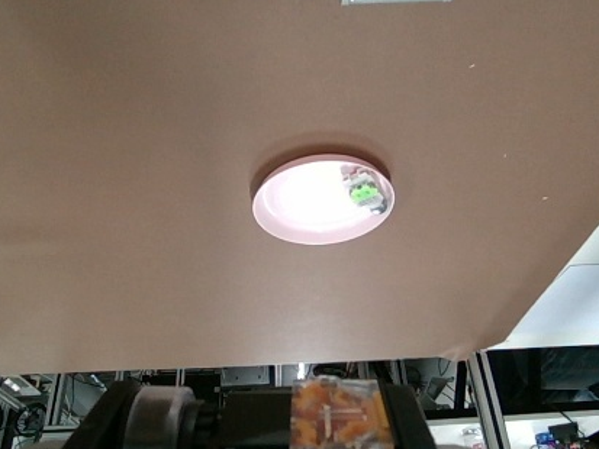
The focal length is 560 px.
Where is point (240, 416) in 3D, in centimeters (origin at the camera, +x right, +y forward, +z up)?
(-1.4, 13.3, -4.5)

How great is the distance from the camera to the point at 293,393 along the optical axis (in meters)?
0.14

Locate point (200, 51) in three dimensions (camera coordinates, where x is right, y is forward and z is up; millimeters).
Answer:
(-94, 533, 166)

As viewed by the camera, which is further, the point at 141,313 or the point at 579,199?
the point at 141,313

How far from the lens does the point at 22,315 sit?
98.3 centimetres

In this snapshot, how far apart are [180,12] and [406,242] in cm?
50.2

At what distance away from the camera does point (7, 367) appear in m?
1.19

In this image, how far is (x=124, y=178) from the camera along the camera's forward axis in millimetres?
687

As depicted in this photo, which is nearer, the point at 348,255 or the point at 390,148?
the point at 390,148

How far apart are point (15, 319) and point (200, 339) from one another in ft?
1.12

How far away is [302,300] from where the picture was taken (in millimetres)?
1005

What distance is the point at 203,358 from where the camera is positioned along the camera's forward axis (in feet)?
3.99

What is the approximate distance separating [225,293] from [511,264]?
484mm

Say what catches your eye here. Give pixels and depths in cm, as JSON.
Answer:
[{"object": "switch", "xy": [366, 193], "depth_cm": 70.1}]

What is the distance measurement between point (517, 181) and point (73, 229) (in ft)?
1.98

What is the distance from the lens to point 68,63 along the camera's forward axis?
0.53 meters

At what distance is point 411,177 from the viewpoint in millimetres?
722

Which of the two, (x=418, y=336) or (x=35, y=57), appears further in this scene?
(x=418, y=336)
